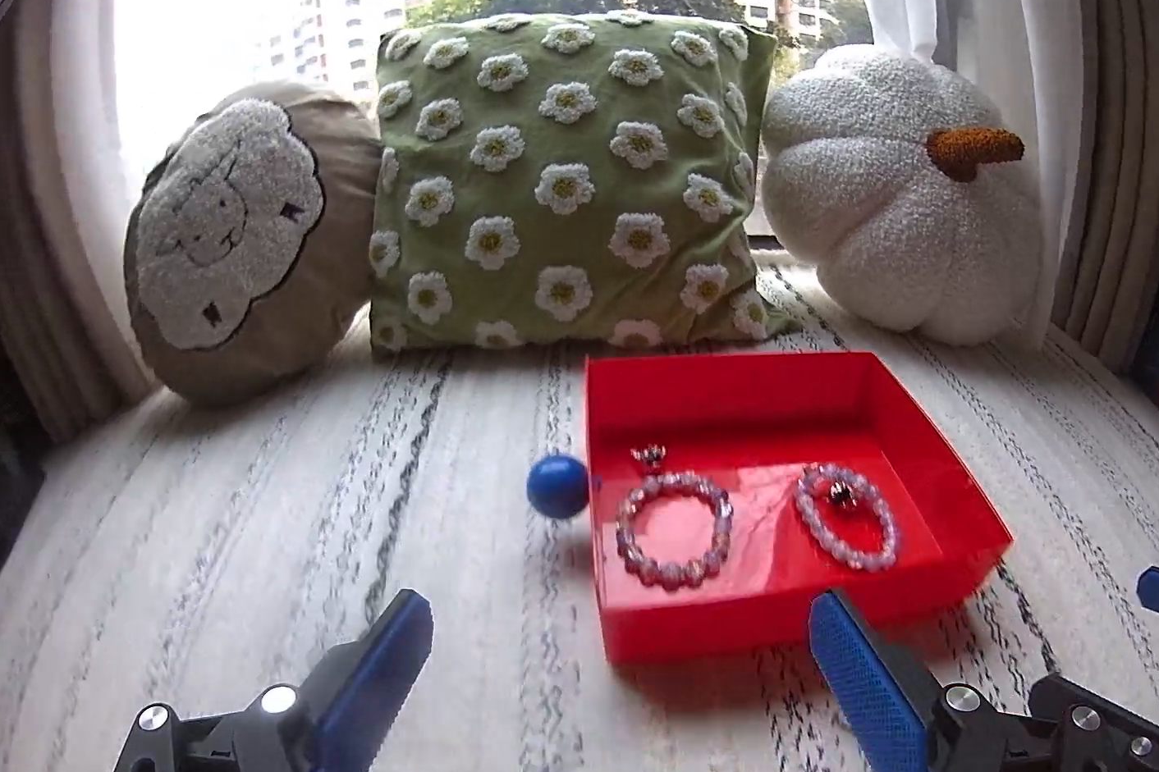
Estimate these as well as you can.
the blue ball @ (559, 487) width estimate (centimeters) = 3.2
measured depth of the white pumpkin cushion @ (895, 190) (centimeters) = 36.0
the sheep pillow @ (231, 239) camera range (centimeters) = 33.7
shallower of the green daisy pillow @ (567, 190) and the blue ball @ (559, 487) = blue ball
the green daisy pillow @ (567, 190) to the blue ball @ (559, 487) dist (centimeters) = 25.4
